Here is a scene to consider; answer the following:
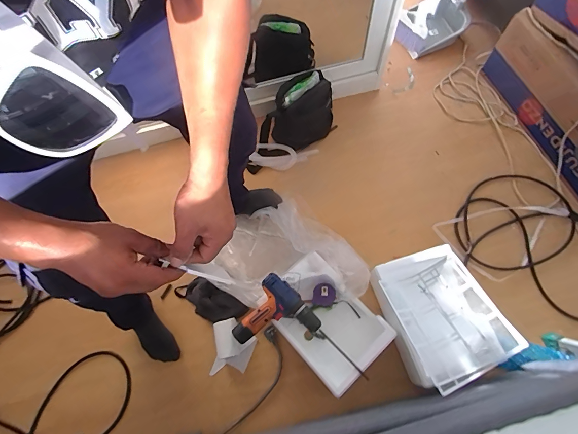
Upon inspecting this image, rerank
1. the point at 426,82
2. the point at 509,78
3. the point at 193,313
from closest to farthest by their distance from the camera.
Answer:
the point at 193,313 < the point at 509,78 < the point at 426,82

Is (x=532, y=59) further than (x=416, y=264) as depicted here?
Yes

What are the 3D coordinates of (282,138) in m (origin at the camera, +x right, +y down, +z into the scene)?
(-0.026, -0.296, 1.237)

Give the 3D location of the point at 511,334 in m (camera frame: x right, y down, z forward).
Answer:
(0.562, 0.297, 0.831)

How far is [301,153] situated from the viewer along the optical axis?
1.241 metres

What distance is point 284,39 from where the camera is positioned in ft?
4.074

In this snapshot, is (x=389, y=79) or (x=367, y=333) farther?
(x=389, y=79)

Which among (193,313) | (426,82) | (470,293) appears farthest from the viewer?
(426,82)

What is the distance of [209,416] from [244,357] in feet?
0.616

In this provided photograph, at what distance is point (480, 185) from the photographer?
3.813ft

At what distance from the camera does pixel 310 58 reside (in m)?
1.261

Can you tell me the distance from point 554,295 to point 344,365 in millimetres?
709

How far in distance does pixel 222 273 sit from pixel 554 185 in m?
1.186

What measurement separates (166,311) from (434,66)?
1407 mm

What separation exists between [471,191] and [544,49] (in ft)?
1.677

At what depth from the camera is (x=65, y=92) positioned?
0.532ft

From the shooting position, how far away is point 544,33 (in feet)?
3.533

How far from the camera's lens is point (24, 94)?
0.502 ft

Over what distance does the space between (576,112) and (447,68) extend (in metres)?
0.492

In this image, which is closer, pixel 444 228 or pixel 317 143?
pixel 444 228

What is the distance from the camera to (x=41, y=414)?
0.968 m

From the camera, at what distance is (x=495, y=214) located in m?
1.120

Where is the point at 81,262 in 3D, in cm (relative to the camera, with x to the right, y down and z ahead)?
(-23.4, 5.2, 37.2)
